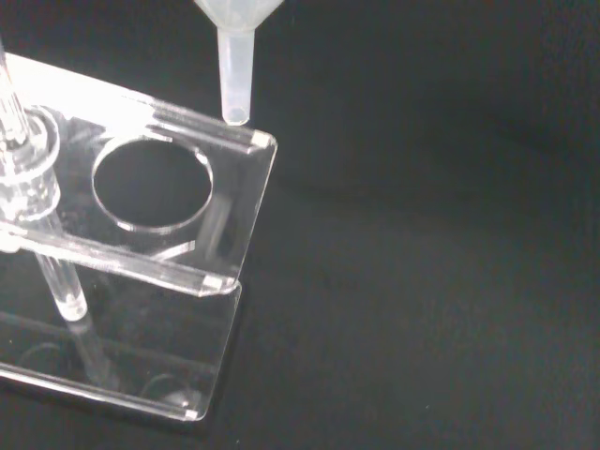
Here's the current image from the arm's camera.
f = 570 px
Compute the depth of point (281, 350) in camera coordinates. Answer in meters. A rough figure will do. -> 0.38 meters
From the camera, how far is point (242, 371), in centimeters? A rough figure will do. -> 37 centimeters
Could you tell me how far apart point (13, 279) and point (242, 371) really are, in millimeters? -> 158 millimeters
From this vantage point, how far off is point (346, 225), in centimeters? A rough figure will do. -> 44 centimeters
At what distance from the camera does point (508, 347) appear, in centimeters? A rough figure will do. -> 41 centimeters
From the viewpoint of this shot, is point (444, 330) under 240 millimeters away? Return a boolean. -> false
